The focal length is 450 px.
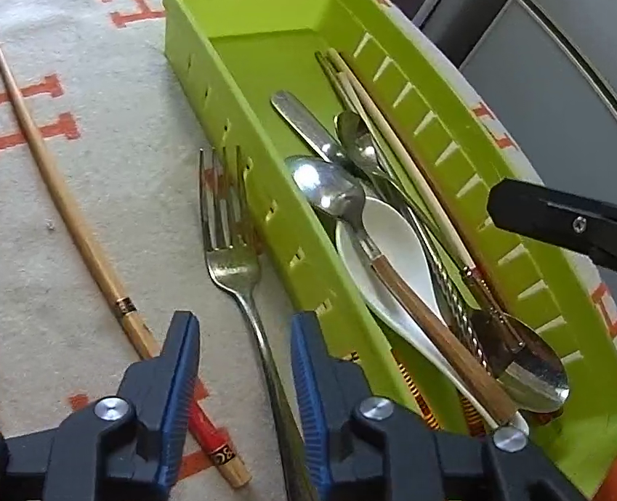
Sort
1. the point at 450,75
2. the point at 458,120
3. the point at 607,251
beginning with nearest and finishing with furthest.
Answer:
the point at 607,251, the point at 458,120, the point at 450,75

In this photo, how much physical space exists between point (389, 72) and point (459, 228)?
3.68 inches

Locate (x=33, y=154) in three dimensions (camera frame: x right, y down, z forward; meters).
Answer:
(-0.114, -0.039, 0.158)

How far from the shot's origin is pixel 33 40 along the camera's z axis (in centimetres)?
18.4

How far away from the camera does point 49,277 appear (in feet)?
0.473

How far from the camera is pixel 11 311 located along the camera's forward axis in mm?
133

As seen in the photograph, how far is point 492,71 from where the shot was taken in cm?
61.4

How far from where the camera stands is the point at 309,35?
0.257 m

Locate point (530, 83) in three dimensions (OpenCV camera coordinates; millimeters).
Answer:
(334, -230, 565)

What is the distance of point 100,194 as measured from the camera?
6.52 inches

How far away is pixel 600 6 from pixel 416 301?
0.548 meters

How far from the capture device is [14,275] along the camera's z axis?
139mm

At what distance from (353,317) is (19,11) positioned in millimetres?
240

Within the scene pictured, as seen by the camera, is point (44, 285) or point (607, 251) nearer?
point (607, 251)

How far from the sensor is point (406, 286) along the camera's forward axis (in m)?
0.180

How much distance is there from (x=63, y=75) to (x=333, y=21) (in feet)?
0.536

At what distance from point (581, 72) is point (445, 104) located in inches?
17.64

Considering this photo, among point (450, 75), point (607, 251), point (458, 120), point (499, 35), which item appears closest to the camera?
point (607, 251)

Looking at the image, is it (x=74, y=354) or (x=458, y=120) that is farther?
(x=458, y=120)

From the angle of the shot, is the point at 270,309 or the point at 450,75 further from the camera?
the point at 450,75

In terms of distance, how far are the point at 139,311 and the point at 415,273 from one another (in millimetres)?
113

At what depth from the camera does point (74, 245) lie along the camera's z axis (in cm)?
15.3

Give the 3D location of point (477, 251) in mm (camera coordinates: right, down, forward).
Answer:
(87, 2, 219)
